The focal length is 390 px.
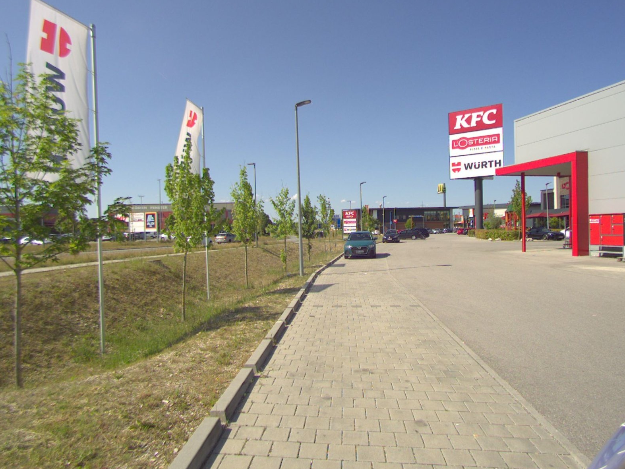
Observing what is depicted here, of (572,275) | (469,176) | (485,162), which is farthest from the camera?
(469,176)

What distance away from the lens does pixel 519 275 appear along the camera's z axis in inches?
450

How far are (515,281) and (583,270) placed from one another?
3408 mm

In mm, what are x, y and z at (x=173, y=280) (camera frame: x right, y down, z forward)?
(-5928, 1871, 16919)

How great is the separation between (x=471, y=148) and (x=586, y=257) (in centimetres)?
5026

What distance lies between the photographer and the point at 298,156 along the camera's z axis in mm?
14043

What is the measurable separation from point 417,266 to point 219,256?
1455cm

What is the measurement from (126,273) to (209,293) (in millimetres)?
3970

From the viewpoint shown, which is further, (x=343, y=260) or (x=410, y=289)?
(x=343, y=260)

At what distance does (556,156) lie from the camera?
17.5 metres

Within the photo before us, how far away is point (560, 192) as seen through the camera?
60.4 m

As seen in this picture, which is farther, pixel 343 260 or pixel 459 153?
pixel 459 153

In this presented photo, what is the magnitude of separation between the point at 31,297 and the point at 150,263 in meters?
6.21

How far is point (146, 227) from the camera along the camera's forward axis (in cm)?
5888

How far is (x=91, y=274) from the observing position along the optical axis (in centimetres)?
1347

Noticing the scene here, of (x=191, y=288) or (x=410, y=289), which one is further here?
(x=191, y=288)

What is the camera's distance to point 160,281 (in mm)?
15975

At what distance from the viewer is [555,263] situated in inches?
549

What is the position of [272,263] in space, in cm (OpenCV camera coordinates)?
(-313, 216, 3089)

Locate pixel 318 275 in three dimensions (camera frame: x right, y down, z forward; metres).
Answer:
(0.23, 1.38, 13.89)

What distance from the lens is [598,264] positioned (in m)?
13.0

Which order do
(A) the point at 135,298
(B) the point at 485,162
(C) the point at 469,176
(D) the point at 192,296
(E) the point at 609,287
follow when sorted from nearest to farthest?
(E) the point at 609,287 → (A) the point at 135,298 → (D) the point at 192,296 → (B) the point at 485,162 → (C) the point at 469,176

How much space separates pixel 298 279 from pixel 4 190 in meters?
8.38
